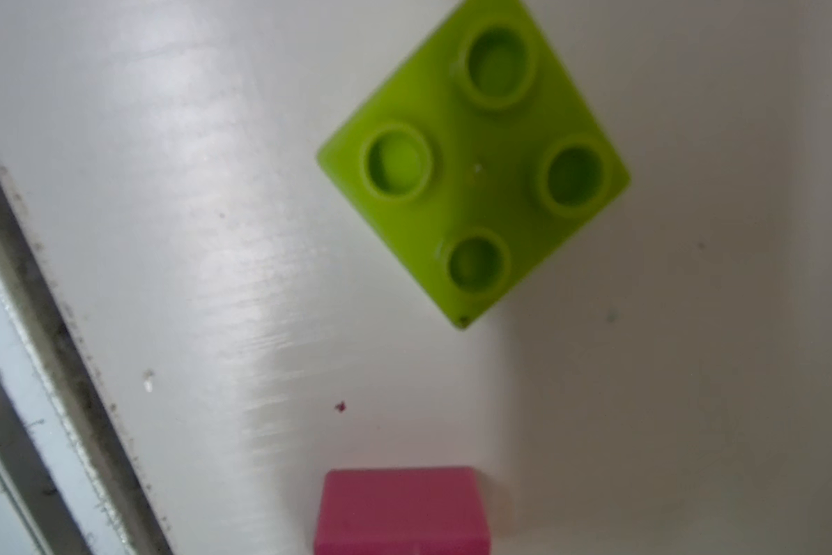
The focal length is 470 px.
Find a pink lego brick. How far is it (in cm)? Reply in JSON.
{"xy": [403, 529], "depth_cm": 8.6}
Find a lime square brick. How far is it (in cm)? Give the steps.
Pixel: (472, 160)
Edge pixels: (403, 63), (560, 243)
Size in the image = sqrt((560 - 403)**2 + (243 - 63)**2) = 239 px
Physical size ~ 3.3 cm
Depth = focal length * physical size / size in the image = 470 * 3.3 / 239 = 6.5 cm
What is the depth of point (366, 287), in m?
0.090
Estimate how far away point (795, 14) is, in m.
0.081
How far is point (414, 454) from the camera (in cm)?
10.3
